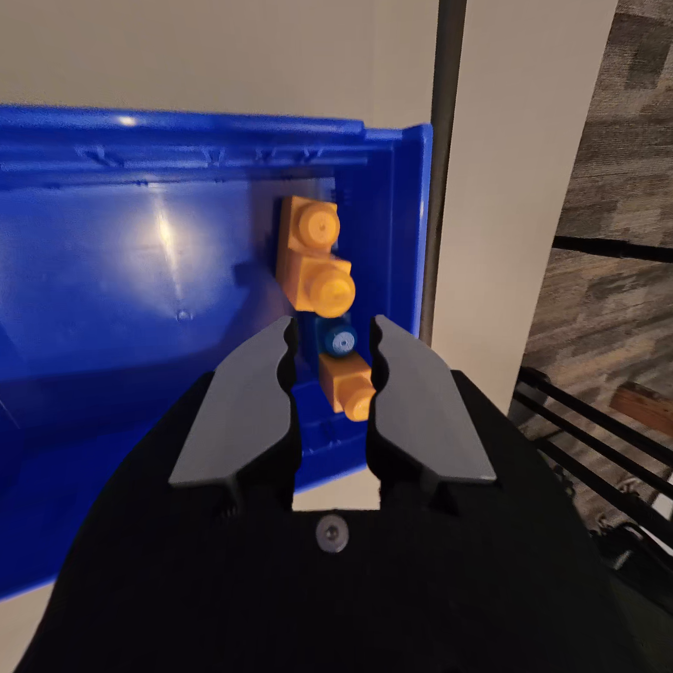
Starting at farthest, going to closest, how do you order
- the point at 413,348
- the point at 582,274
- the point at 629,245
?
the point at 582,274 > the point at 629,245 > the point at 413,348

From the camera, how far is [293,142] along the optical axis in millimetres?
130

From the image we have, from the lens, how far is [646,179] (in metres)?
1.365

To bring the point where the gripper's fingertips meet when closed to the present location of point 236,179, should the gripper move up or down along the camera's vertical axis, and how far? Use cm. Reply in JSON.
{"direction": "up", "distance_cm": 10.0}

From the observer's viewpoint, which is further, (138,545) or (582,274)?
(582,274)

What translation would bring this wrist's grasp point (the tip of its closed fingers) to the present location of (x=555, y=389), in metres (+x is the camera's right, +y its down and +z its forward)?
(0.480, 0.122, 0.472)

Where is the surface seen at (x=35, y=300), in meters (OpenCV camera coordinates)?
(-0.197, -0.024, 0.185)

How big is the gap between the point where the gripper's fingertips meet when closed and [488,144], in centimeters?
23.9

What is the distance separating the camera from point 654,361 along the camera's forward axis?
218.0 cm

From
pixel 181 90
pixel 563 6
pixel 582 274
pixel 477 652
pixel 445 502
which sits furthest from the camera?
pixel 582 274

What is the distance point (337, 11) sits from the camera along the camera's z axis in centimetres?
18.1

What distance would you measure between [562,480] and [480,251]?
2944 millimetres

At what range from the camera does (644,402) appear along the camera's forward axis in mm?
1992

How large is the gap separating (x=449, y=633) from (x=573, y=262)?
73.05 inches

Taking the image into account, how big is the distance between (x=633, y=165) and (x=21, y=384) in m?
2.096

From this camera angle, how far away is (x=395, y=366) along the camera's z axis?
0.097 m

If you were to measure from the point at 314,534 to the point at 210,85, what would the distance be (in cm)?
23.9

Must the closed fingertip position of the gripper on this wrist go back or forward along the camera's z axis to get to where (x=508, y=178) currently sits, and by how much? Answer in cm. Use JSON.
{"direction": "forward", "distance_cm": 12.7}

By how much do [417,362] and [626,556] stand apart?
10.083 ft

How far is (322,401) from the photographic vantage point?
0.266 meters

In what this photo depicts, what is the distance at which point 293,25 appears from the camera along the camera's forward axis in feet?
0.579

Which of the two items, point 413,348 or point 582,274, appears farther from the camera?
point 582,274

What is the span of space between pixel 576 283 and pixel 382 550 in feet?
6.341

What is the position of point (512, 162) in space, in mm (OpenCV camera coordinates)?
(167, -165, 268)

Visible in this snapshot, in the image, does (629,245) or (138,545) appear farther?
(629,245)

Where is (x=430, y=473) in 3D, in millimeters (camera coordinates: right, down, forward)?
(21, 31, 64)

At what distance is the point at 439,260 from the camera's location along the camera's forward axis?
11.19 inches
